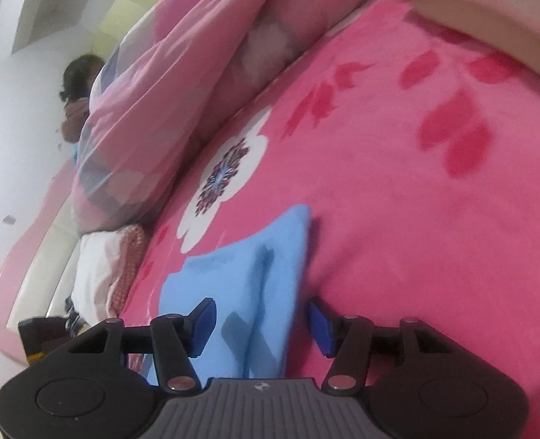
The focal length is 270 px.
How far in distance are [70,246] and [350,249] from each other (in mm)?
1533

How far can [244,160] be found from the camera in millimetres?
379

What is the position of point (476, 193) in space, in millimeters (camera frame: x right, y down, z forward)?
(96, -14, 101)

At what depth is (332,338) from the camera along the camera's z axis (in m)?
0.088

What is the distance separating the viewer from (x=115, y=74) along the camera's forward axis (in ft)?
1.194

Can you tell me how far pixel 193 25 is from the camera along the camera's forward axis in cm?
31.9

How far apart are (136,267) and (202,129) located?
367mm

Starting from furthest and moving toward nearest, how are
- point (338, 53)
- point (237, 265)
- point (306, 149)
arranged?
point (338, 53) → point (306, 149) → point (237, 265)

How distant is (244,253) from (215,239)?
134 millimetres

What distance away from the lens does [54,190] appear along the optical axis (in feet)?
4.127

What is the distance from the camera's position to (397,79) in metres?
0.201

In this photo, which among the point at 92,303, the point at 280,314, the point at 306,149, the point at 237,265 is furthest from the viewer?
the point at 92,303

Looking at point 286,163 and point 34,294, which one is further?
point 34,294

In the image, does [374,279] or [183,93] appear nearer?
[374,279]

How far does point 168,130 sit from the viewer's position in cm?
45.9

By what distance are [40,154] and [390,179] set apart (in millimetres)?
1923

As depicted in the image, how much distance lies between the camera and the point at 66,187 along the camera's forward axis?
131.2 centimetres

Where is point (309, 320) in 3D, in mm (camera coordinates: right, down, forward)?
(20, 51, 133)

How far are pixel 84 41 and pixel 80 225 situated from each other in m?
2.370

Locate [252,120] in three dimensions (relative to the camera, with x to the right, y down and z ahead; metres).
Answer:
(-0.030, -0.170, 0.450)

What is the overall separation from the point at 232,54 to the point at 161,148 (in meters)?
0.219

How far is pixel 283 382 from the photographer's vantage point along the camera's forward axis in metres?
0.057

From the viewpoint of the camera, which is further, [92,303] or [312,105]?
[92,303]
